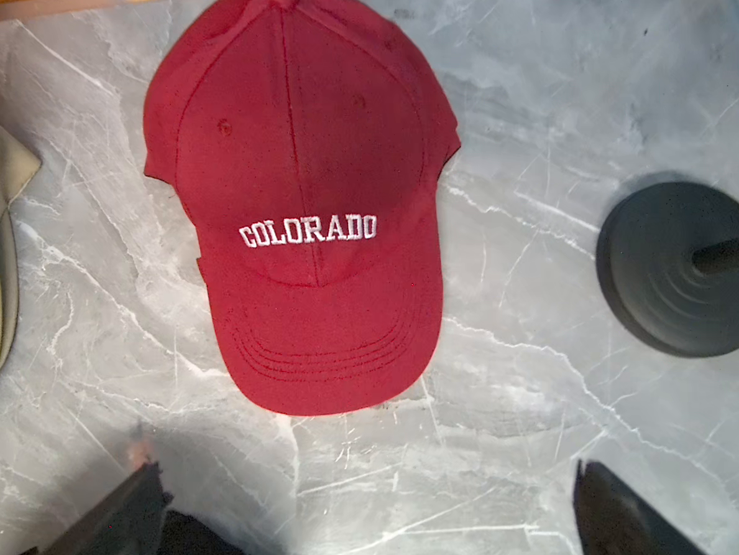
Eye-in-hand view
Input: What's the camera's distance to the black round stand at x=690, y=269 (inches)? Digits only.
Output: 11.0
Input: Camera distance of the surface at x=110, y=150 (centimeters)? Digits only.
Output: 32.9
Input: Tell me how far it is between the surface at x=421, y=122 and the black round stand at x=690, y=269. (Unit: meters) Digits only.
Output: 0.202
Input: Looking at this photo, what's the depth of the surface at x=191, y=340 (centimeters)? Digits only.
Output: 30.4
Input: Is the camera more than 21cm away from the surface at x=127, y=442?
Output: yes
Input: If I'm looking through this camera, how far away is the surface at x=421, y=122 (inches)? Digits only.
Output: 9.6
